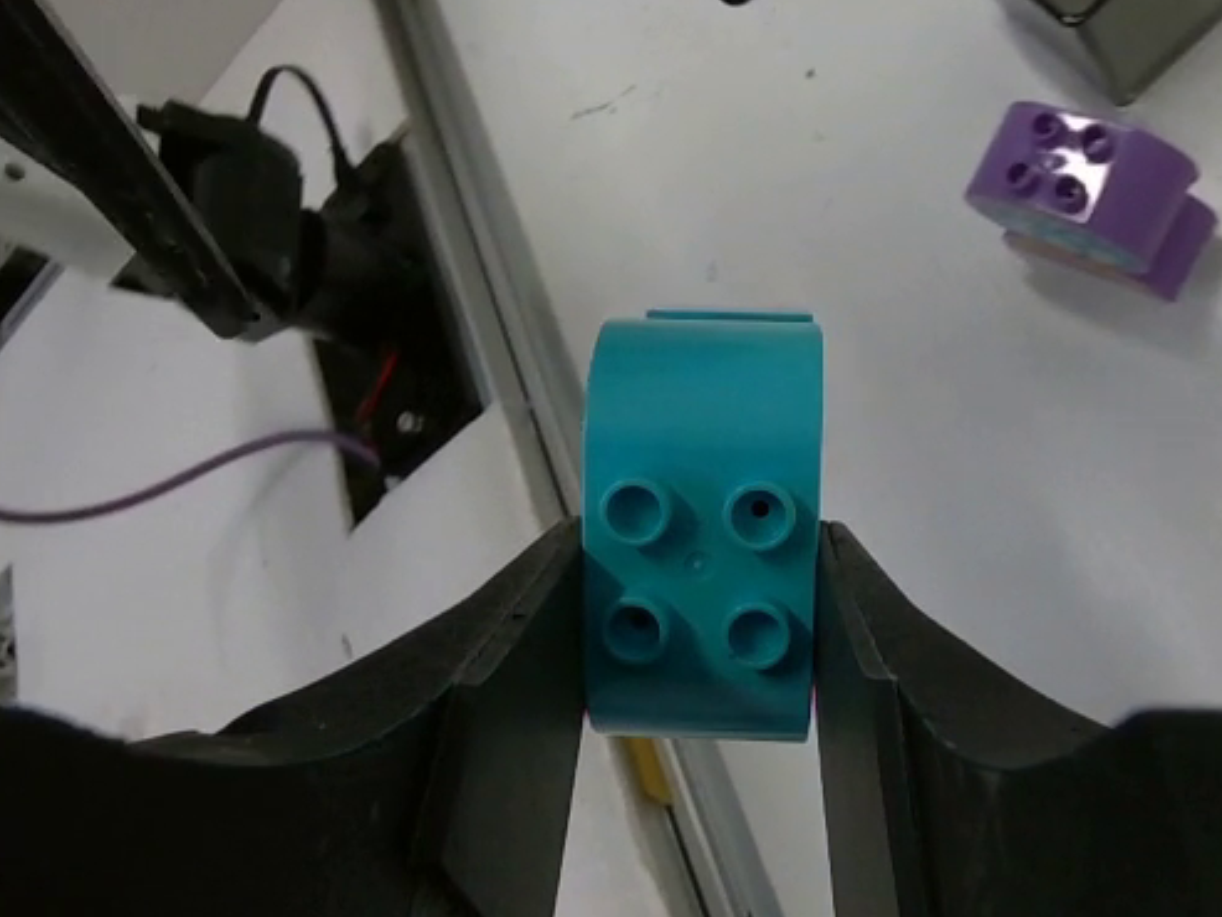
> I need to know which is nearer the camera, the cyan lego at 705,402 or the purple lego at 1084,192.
The cyan lego.
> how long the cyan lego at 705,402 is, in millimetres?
Around 60 millimetres.
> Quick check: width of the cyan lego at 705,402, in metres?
Around 0.031 metres.
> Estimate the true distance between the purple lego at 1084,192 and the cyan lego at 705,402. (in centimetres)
Around 19.0 centimetres.
